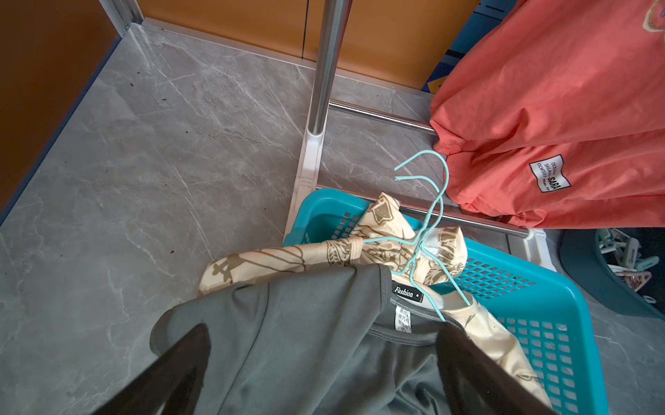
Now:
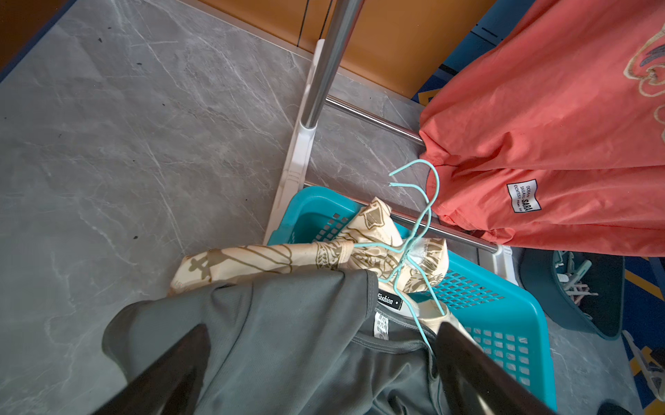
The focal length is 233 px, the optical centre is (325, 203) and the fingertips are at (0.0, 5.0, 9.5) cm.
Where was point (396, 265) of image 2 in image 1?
[411, 257]
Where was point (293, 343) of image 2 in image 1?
[312, 336]
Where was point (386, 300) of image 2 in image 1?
[405, 293]
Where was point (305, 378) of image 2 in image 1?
[324, 368]
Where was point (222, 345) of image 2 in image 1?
[245, 339]
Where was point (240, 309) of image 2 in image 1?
[258, 306]
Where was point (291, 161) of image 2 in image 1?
[302, 168]
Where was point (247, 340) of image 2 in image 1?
[267, 334]
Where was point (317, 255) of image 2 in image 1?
[328, 253]
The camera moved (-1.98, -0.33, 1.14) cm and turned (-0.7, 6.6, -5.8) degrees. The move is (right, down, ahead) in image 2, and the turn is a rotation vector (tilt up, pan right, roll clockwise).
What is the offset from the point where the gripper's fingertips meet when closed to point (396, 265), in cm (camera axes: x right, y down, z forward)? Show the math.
In image 1: (411, 257)
Lens distortion: small
With the camera's turn undone = (411, 257) rotated by (0.7, -6.6, 5.8) degrees = (376, 259)
Shift in x = 376 - 396 = -20 px
Pixels from centre = 376 - 325 = 51 px
Depth = (focal length * move right - pixels from centre * move ahead) / shift = (233 * (-1.98) - 51 * 1.14) / (-20) = (-461.34 - 58.14) / (-20) = -519.48 / (-20) = 26.0 cm
Right of the camera ~ 8.0 cm
Down from the camera ~ 6.4 cm
From the fingertips = (right, down, depth) - fingertips = (8.0, 6.4, 26.0) - (0.0, 5.0, 9.5) = (8.0, 1.4, 16.5) cm
Would closing now pinch that exact spot? no
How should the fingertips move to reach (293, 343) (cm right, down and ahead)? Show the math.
In image 1: (312, 336)
Lens distortion: small
With the camera's turn undone = (312, 336) rotated by (0.7, -6.6, 5.8) degrees = (272, 331)
Shift in x = 272 - 293 = -21 px
Pixels from centre = 272 - 325 = -53 px
Depth = (focal length * move right - pixels from centre * move ahead) / shift = (233 * (-1.98) - (-53) * 1.14) / (-21) = (-461.34 - (-60.42)) / (-21) = -400.92 / (-21) = 19.1 cm
Right of the camera ~ -2.6 cm
Down from the camera ~ 10.8 cm
From the fingertips = (right, down, depth) - fingertips = (-2.6, 10.8, 19.1) - (0.0, 5.0, 9.5) = (-2.6, 5.8, 9.6) cm
Would closing now pinch that exact spot? no
